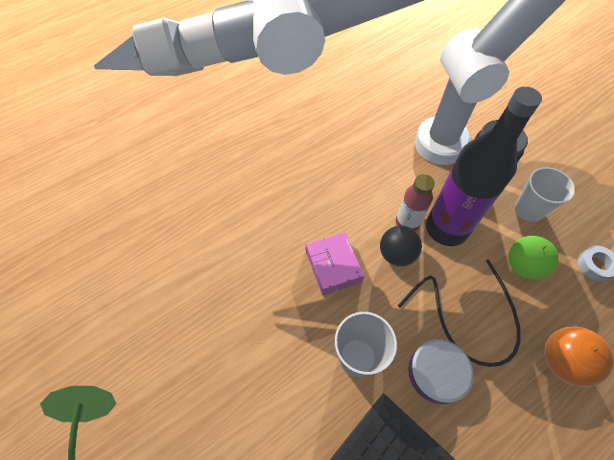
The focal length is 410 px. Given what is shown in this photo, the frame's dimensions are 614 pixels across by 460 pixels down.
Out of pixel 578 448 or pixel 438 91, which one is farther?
pixel 438 91

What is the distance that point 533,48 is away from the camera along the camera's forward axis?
36.75 inches

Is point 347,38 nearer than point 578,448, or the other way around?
point 578,448

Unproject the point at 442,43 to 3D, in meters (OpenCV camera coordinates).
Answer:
(0.315, -0.433, 0.944)

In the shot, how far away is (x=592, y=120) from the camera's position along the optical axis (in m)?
0.829

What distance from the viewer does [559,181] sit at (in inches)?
26.80

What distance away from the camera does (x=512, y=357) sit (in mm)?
605

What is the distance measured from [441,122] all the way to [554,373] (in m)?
0.432

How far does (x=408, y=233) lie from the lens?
0.636 m

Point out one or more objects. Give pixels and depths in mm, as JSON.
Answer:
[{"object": "cup", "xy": [548, 189], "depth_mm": 704}, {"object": "bottle", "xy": [481, 172], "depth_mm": 529}, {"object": "can", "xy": [440, 372], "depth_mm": 566}]

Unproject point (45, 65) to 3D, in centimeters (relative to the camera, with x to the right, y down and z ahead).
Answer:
(-59.1, -37.2, 92.1)

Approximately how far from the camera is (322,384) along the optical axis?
1.946 feet

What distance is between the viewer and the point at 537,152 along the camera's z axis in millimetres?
791

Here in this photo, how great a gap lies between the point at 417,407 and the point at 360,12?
1.691ft

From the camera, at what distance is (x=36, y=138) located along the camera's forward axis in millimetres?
820

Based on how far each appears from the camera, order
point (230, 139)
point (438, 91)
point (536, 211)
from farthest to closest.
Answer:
1. point (438, 91)
2. point (230, 139)
3. point (536, 211)

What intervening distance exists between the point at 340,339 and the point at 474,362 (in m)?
0.212

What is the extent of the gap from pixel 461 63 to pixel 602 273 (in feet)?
1.315
